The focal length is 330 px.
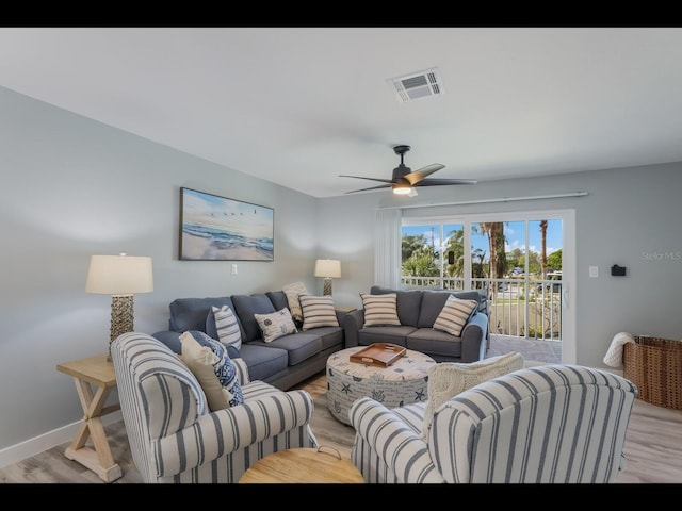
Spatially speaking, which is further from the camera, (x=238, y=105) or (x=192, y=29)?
(x=238, y=105)

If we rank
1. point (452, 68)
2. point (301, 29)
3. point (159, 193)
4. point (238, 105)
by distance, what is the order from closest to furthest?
point (301, 29) → point (452, 68) → point (238, 105) → point (159, 193)

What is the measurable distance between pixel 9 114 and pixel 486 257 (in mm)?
4834

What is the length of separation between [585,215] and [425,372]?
2854 millimetres

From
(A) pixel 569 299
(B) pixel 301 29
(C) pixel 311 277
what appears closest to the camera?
(B) pixel 301 29

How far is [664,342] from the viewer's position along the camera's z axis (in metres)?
3.30

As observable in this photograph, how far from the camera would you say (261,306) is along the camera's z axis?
11.6 ft

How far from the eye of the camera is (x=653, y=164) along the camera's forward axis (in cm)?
345

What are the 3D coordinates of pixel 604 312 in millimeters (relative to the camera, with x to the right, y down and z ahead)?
(2964, 641, 3658)

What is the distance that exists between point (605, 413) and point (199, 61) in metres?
2.35

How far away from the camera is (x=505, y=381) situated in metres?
0.98

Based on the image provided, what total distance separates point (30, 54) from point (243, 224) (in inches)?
91.0

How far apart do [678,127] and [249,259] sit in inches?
163

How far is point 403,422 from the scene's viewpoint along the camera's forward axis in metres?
1.53

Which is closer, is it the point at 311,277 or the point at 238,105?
the point at 238,105

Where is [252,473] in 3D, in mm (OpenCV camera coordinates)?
(-326, 797, 1191)

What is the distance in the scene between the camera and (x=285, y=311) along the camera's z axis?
11.7 ft

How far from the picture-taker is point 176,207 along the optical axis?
313 cm

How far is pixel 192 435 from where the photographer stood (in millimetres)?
1276

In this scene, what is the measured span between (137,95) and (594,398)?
9.24ft

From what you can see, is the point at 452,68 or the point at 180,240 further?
the point at 180,240

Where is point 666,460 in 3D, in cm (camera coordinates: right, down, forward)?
(212, 133, 212)

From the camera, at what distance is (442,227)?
15.3 ft
